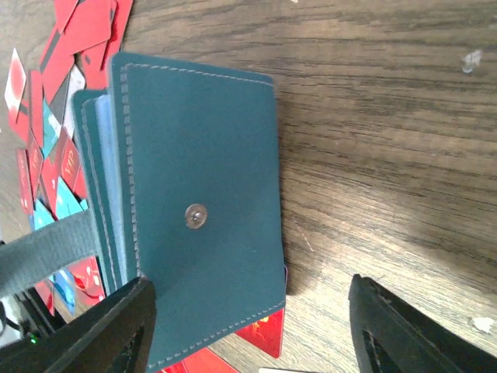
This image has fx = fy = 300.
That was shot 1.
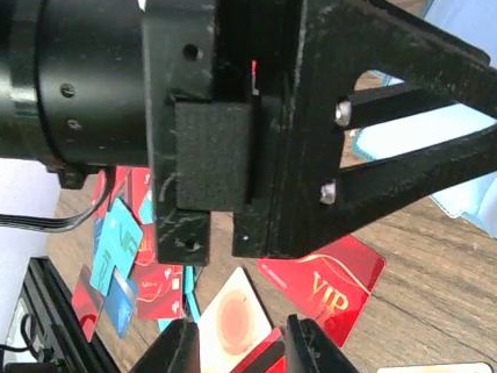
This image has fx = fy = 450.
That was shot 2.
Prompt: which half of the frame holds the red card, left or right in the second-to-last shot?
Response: left

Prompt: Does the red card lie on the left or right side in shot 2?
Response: right

